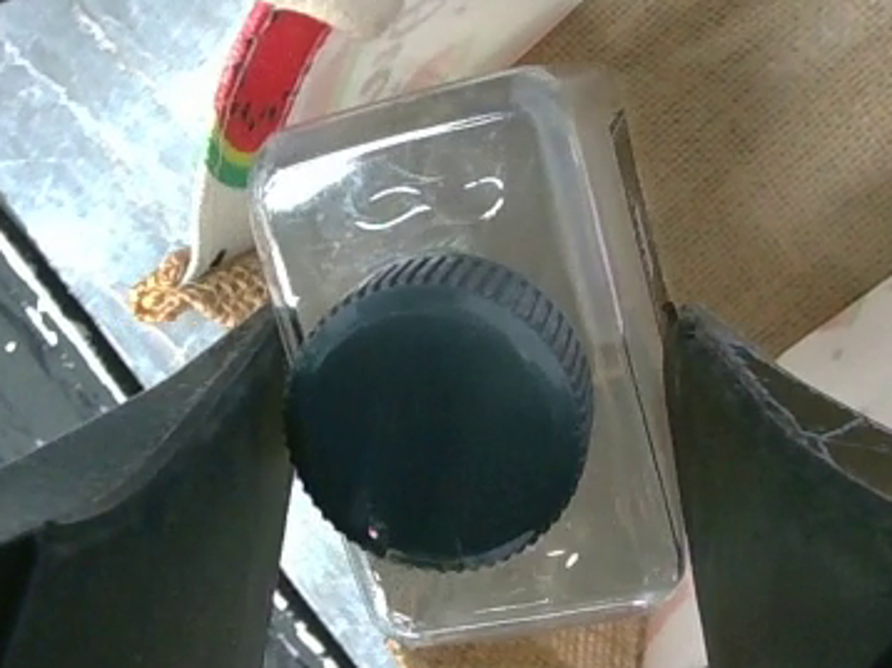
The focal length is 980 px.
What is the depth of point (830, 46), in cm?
25.8
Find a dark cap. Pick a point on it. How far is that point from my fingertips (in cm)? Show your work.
Where the fingertips would meet: pixel (483, 335), depth ≈ 14.9 cm
Dark cap: pixel (439, 412), depth ≈ 10.9 cm
Ahead = object depth − fingertip depth = 10.9 − 14.9 = -4.0 cm
Right of the fingertips ≈ -0.4 cm
Down from the fingertips ≈ 0.4 cm
Distance = √(ahead² + right² + down²) = √((-4.0)² + (-0.4)² + 0.4²) = 4.0 cm
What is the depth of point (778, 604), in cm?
8.9
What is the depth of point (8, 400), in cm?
33.3
